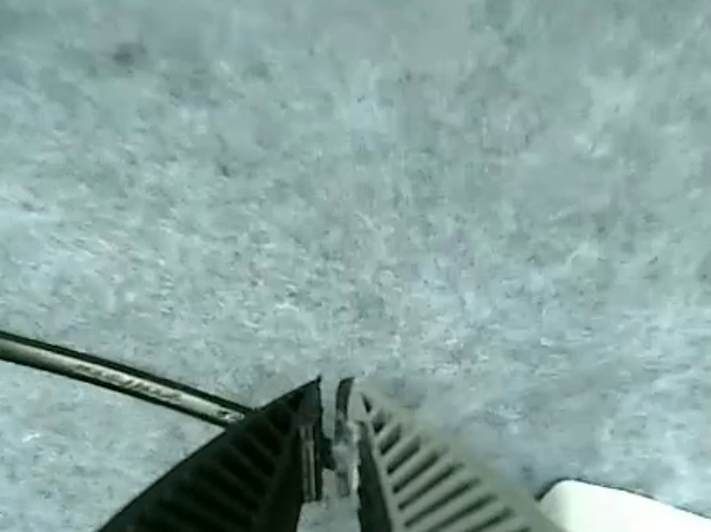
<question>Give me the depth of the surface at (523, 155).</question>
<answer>11.5 cm.</answer>
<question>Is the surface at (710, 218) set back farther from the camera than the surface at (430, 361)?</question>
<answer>Nope.</answer>
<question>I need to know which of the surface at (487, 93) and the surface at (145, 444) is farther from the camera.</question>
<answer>The surface at (145, 444).</answer>
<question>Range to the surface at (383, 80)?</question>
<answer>11.1 cm.</answer>
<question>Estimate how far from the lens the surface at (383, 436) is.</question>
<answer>10.7 cm.</answer>
